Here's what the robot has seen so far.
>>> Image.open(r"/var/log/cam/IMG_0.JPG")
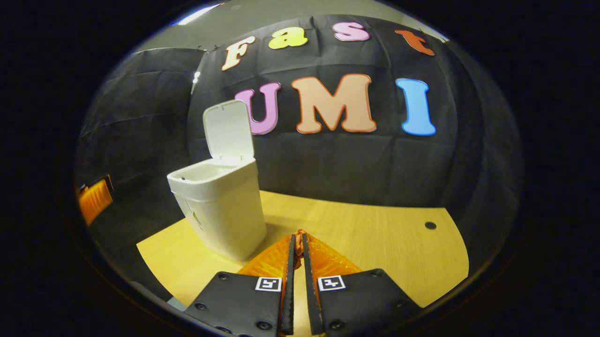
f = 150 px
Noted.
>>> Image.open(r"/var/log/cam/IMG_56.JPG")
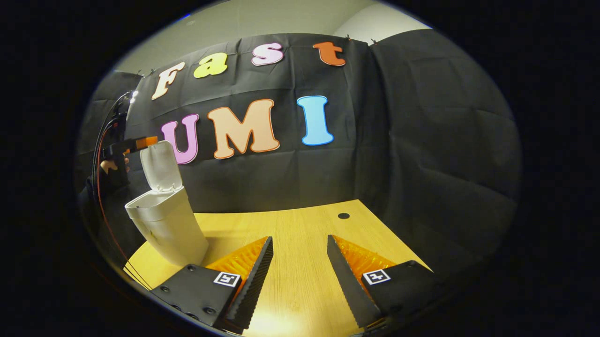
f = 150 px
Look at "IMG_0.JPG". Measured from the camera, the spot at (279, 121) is 670 mm away.
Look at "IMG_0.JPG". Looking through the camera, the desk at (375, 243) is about 374 mm away.
